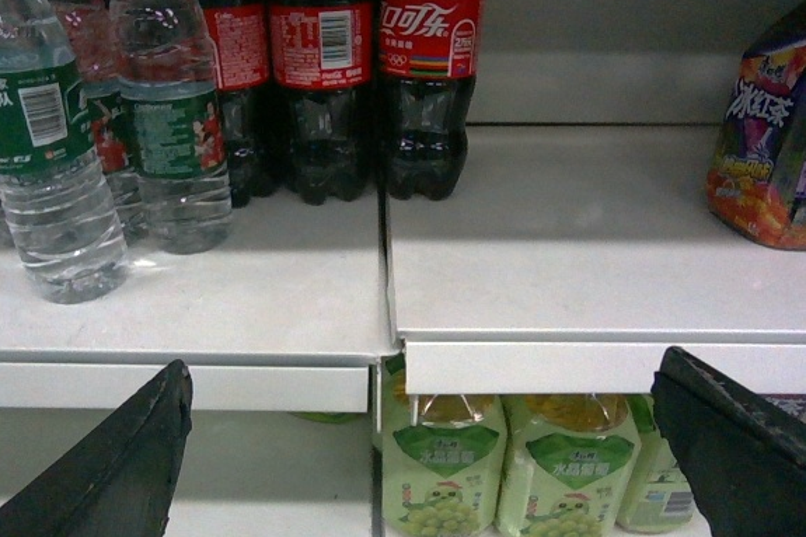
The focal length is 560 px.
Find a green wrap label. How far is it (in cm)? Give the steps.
Position in the image: (31, 118)
Opposite edges: (17, 73), (38, 170)
Size in pixels = √((38 - 17)² + (170 - 73)²) = 99 px
True size ≈ 5.2 cm
Depth = focal length × true size / size in pixels = 560 × 5.2 / 99 = 29.4 cm
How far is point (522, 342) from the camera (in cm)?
32.1
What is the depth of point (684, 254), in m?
0.396
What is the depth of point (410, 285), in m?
0.364
